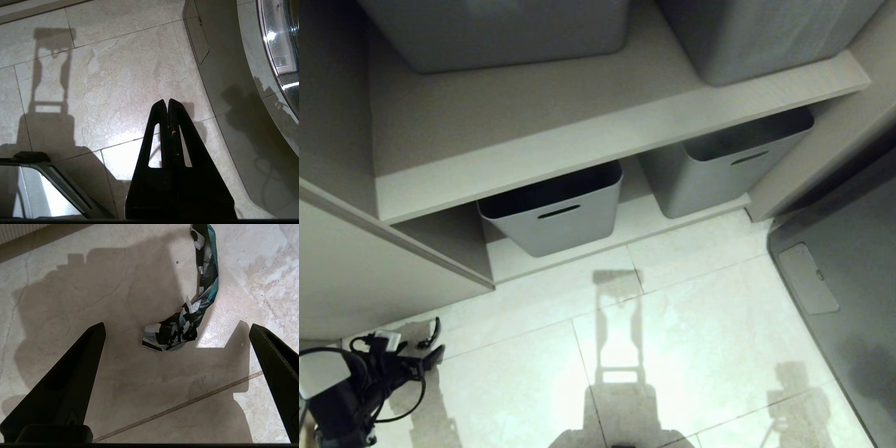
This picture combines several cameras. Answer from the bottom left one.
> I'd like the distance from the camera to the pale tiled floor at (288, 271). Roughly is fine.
Roughly 11 cm from the viewpoint.
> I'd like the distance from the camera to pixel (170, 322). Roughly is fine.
Roughly 12 cm from the viewpoint.
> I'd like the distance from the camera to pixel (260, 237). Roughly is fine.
Roughly 11 cm from the viewpoint.
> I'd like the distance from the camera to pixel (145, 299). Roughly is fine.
Roughly 12 cm from the viewpoint.
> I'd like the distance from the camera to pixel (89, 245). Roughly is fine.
Roughly 12 cm from the viewpoint.
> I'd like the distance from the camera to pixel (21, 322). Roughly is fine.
Roughly 13 cm from the viewpoint.
